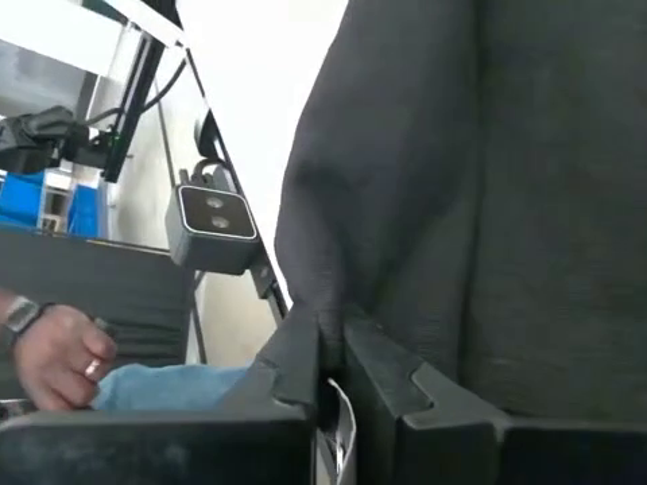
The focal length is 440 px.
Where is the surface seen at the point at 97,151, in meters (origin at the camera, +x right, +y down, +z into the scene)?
(-0.332, -0.134, 0.616)

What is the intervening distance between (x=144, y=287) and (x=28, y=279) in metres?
0.502

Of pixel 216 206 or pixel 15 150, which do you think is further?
pixel 15 150

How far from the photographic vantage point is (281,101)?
26.4cm

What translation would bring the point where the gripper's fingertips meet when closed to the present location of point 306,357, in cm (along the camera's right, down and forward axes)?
(-0.5, 0.0, -3.5)

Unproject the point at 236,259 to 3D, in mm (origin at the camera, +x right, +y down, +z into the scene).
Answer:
(-51, 10, 249)

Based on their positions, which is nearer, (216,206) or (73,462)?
(73,462)

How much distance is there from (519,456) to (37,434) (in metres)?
0.039

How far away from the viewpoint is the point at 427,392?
65 mm

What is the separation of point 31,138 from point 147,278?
1.671 metres

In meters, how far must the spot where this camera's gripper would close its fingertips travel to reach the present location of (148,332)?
2.119

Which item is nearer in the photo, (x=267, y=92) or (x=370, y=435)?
(x=370, y=435)

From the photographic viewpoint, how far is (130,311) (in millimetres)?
2007

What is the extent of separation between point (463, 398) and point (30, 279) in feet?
7.276

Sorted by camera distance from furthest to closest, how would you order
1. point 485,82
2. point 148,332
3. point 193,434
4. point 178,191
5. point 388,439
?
point 148,332
point 178,191
point 485,82
point 388,439
point 193,434

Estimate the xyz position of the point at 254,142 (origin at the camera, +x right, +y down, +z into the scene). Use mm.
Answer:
(-46, -66, 283)

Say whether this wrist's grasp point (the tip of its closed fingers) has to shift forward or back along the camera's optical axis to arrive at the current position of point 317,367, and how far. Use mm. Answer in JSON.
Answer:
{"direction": "back", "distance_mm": 37}

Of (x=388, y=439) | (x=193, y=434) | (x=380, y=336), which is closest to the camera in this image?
(x=193, y=434)

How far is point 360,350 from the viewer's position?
0.079 m

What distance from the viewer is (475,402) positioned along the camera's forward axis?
0.064m

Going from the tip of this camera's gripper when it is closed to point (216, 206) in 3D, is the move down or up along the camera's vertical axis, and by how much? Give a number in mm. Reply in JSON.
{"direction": "up", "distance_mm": 40}

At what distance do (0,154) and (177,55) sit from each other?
0.886ft

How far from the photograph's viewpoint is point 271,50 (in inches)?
11.49

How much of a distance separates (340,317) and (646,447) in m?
0.063

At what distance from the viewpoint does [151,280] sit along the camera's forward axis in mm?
2117

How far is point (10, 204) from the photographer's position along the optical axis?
8.883 ft

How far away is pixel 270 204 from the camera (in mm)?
249
